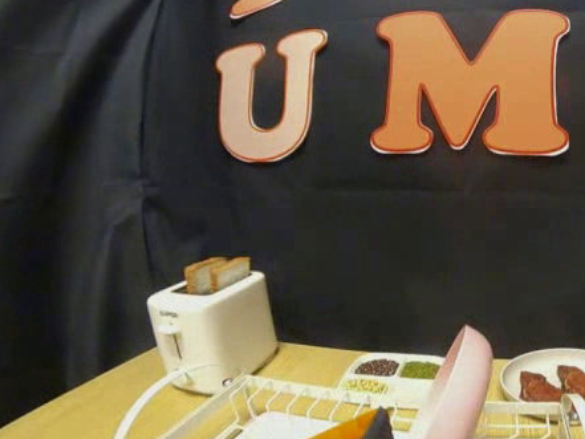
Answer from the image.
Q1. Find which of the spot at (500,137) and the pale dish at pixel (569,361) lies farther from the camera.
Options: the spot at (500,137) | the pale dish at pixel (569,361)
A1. the spot at (500,137)

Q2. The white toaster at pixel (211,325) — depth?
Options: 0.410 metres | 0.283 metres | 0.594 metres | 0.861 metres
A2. 0.594 metres

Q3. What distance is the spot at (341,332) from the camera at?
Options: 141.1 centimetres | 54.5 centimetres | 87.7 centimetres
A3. 87.7 centimetres

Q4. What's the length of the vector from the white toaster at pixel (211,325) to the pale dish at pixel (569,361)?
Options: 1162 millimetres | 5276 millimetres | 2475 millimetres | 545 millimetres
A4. 545 millimetres

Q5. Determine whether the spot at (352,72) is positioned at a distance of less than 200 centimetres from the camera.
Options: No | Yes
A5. Yes

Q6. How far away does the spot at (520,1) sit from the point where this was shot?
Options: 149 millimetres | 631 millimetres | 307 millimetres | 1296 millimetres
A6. 631 millimetres

